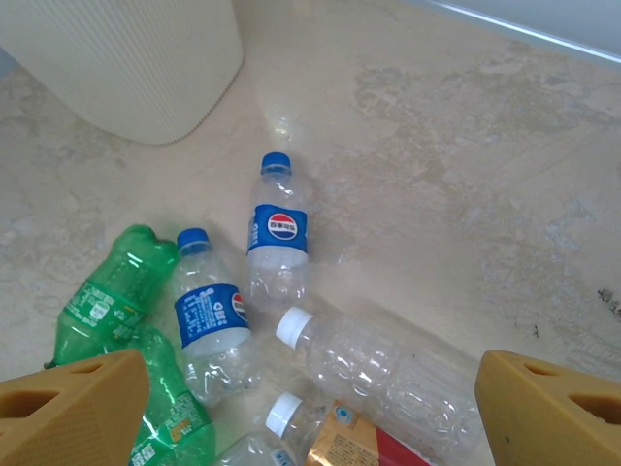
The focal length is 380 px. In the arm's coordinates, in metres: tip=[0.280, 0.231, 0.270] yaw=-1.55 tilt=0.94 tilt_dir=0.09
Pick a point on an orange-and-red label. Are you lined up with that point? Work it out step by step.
Orange-and-red label: at (340, 442)
Spot straight below the gripper: (337, 405)
Offset right in the picture ≈ 0.002 m
Offset up in the picture ≈ -0.024 m
Picture right, in the arm's axes = (cos(yaw), sin(yaw)) = (cos(-1.55), sin(-1.55)) = (0.021, -1.000)
Picture up, in the arm's axes = (-sin(yaw), cos(yaw)) = (1.000, 0.021)
Move = offset right · picture right + offset up · picture up = 0.002 · (0.021, -1.000) + (-0.024) · (1.000, 0.021) = (-0.024, -0.003) m
New position = tip + move = (0.280, 0.231) + (-0.024, -0.003) = (0.256, 0.228) m
Length of the move = √((-0.024)² + (-0.003)²) = 0.024 m
Lined up (within 0.02 m)? 0.024 ≥ 0.02, so no
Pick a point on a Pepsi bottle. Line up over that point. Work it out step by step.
Pepsi bottle: at (278, 233)
Spot straight below the gripper: (337, 405)
Offset right in the picture ≈ -0.047 m
Offset up in the picture ≈ 0.136 m
Picture right, in the arm's axes = (cos(yaw), sin(yaw)) = (cos(-1.55), sin(-1.55)) = (0.021, -1.000)
Picture up, in the arm's axes = (-sin(yaw), cos(yaw)) = (1.000, 0.021)
Move = offset right · picture right + offset up · picture up = -0.047 · (0.021, -1.000) + 0.136 · (1.000, 0.021) = (0.135, 0.050) m
New position = tip + move = (0.280, 0.231) + (0.135, 0.050) = (0.415, 0.281) m
Length of the move = √(0.135² + 0.050²) = 0.144 m
Lined up to begin with (within 0.02 m)? 0.144 ≥ 0.02, so no
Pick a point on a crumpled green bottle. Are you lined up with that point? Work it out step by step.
Crumpled green bottle: at (107, 296)
Spot straight below the gripper: (337, 405)
Offset right in the picture ≈ -0.192 m
Offset up in the picture ≈ 0.082 m
Picture right, in the arm's axes = (cos(yaw), sin(yaw)) = (cos(-1.55), sin(-1.55)) = (0.021, -1.000)
Picture up, in the arm's axes = (-sin(yaw), cos(yaw)) = (1.000, 0.021)
Move = offset right · picture right + offset up · picture up = -0.192 · (0.021, -1.000) + 0.082 · (1.000, 0.021) = (0.078, 0.194) m
New position = tip + move = (0.280, 0.231) + (0.078, 0.194) = (0.358, 0.425) m
Length of the move = √(0.078² + 0.194²) = 0.209 m
Lined up (within 0.02 m)? 0.209 ≥ 0.02, so no
